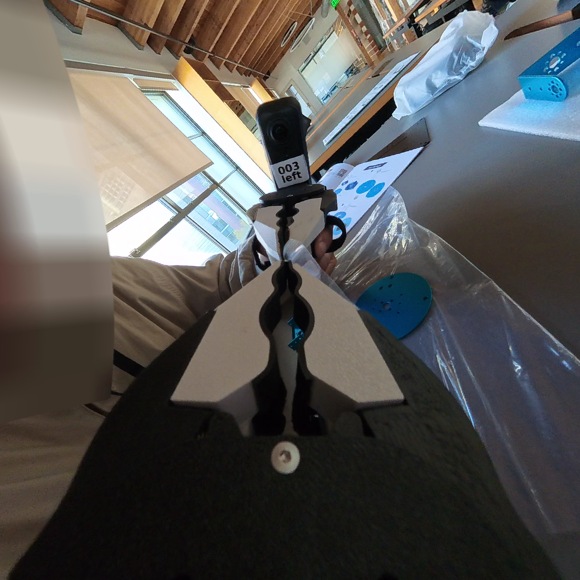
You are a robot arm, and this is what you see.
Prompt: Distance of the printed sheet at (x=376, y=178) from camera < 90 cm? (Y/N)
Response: Y

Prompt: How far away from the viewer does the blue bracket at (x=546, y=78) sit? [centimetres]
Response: 22.3 cm

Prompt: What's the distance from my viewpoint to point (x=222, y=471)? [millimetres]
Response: 47 mm

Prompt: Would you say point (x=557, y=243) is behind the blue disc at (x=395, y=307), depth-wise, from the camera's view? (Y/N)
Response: N

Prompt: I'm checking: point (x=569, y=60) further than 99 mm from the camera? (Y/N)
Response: Y

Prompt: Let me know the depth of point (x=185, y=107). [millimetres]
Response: 4166 mm

